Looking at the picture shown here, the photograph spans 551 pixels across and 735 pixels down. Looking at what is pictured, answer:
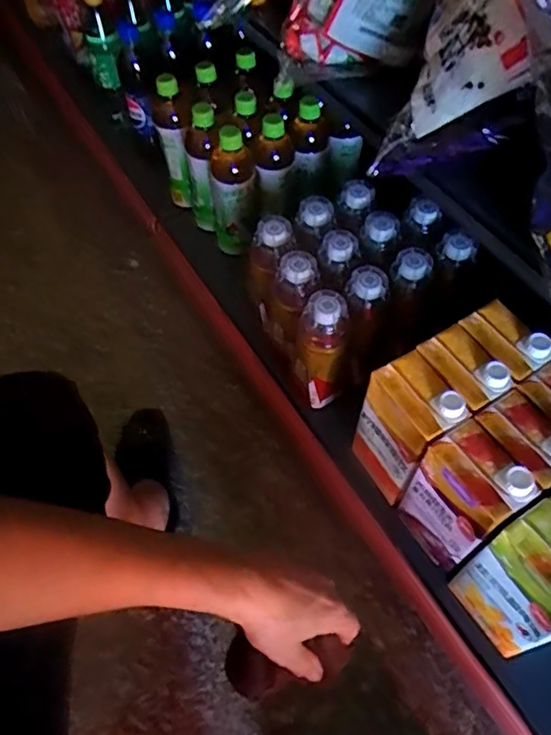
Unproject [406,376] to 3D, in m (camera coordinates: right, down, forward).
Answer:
(0.137, 0.009, 0.604)

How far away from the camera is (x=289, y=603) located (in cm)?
40.6

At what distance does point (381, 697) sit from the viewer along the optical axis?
73.4 centimetres

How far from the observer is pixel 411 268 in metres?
0.72

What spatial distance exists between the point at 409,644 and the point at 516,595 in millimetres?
259

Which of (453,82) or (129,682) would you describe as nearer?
(453,82)

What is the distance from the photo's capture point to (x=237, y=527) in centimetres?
85.3

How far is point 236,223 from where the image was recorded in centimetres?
96.7

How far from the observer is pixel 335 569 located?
80.3cm

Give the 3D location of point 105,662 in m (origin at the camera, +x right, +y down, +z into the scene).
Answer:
(-0.222, 0.386, 0.752)

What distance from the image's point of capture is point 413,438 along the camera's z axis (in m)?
0.58

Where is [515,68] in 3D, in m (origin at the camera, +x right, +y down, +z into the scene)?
(0.154, -0.192, 0.368)

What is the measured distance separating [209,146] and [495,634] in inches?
32.19

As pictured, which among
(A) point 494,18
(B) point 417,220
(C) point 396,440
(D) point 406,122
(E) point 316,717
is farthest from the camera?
(B) point 417,220

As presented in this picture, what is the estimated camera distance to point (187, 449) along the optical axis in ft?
3.05

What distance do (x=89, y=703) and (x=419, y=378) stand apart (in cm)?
58.1

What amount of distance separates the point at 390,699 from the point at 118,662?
35.4cm

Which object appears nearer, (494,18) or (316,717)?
(494,18)

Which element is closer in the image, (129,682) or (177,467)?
(129,682)

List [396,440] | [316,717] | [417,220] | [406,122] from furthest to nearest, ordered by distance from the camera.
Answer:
[417,220], [316,717], [396,440], [406,122]

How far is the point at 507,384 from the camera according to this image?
0.59m

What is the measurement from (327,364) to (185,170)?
56.3cm

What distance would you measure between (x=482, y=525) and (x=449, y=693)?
328 millimetres
